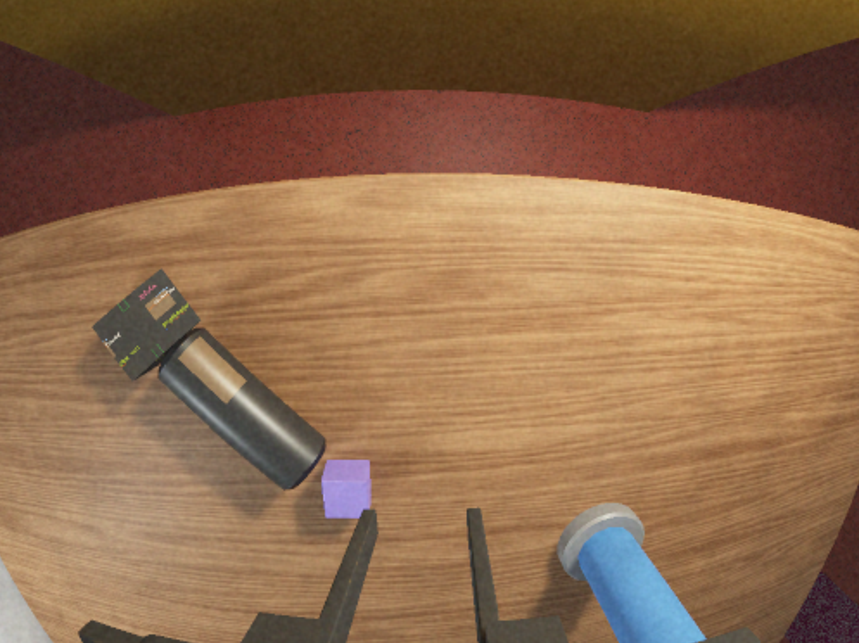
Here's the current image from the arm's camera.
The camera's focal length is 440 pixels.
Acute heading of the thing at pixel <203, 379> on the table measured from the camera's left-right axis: 45°
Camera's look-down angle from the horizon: 78°
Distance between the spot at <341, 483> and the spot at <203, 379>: 0.128 m
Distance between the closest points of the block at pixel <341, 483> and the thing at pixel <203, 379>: 0.013 m
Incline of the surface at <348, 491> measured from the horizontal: 1°
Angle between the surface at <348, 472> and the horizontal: 89°
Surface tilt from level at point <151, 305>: 36°
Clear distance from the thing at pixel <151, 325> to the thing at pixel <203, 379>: 0.006 m
